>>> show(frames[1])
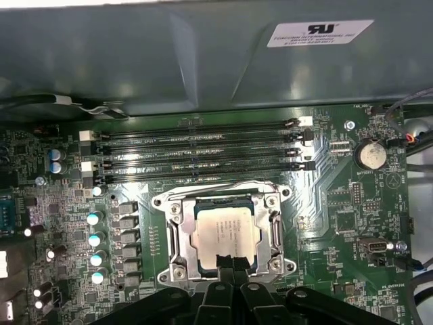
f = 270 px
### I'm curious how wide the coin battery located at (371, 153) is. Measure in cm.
2.3 centimetres

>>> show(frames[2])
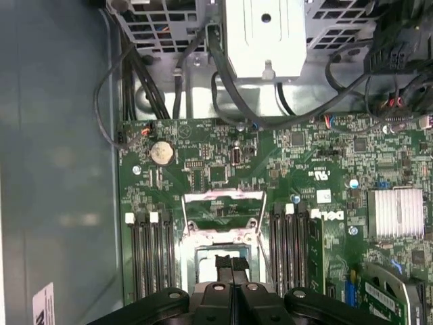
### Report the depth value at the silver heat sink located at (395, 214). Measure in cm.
23.9 centimetres

